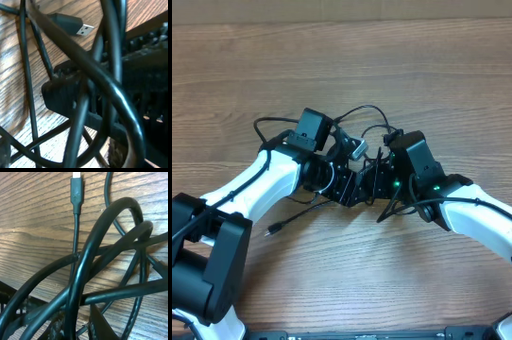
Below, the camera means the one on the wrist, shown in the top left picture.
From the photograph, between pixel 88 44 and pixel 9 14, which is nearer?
pixel 9 14

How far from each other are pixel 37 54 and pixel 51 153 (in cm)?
8.5

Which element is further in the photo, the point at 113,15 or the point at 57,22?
the point at 57,22

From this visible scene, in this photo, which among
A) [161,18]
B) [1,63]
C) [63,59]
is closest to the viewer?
[161,18]

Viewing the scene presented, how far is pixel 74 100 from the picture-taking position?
3.01 inches

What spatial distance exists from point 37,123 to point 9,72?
0.047m

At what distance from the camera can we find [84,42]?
0.156m

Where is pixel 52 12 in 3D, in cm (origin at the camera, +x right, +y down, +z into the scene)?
(-2.6, -5.9, 13.4)

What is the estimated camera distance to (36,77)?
128 mm

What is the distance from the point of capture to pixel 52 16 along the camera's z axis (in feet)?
0.407

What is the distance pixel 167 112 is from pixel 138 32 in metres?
0.035

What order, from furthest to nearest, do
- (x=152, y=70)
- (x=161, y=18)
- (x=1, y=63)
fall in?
(x=1, y=63), (x=161, y=18), (x=152, y=70)

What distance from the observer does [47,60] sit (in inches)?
5.17

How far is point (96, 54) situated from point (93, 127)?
0.126 feet

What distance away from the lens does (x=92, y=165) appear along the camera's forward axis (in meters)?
0.175

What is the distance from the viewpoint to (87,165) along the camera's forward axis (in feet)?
0.558

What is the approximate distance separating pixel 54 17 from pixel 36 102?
0.067 m

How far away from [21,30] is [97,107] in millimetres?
81

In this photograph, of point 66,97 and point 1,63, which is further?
point 1,63

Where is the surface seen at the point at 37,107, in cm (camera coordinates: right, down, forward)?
(-3.8, 1.9, 13.0)

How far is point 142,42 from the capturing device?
74 millimetres

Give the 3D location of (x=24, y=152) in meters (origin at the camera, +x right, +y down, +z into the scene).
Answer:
(-0.042, 0.049, 0.113)

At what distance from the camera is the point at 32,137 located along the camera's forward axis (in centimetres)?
12.7
